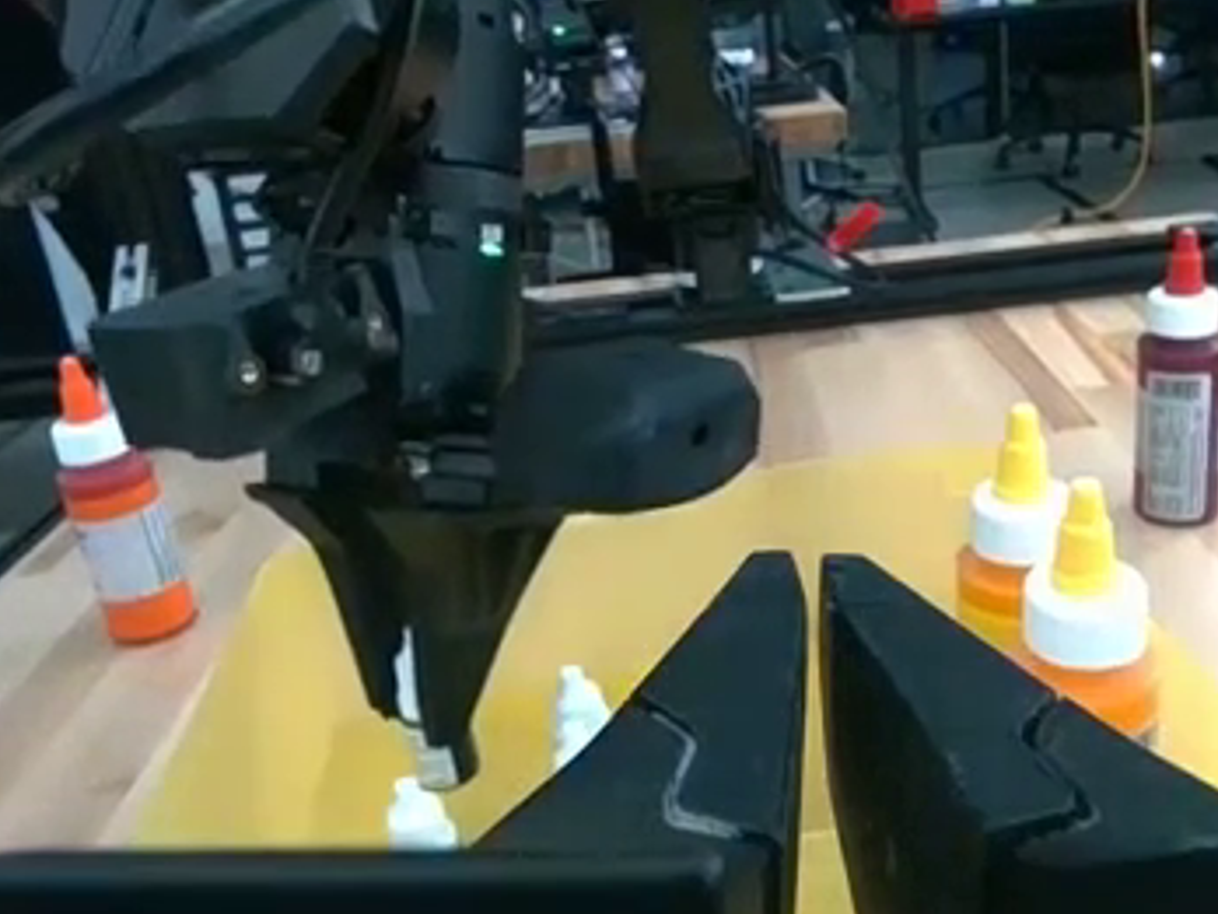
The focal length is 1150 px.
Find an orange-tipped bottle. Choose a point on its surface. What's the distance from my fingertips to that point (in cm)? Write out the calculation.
Where the fingertips would meet: at (831, 620), depth ≈ 10.9 cm
Orange-tipped bottle: at (1086, 590), depth ≈ 25.1 cm
Ahead = object depth - fingertip depth = 25.1 - 10.9 = 14.2 cm
Right of the fingertips ≈ 7.0 cm
Down from the fingertips ≈ 1.8 cm
Straight-line distance = sqrt(ahead^2 + right^2 + down^2) = sqrt(14.2^2 + 7.0^2 + 1.8^2) = 15.9 cm
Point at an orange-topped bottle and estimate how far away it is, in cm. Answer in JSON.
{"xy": [1016, 499], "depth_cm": 29.5}
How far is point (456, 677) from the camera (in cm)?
31.0
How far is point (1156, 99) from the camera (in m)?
4.368
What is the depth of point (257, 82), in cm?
22.5
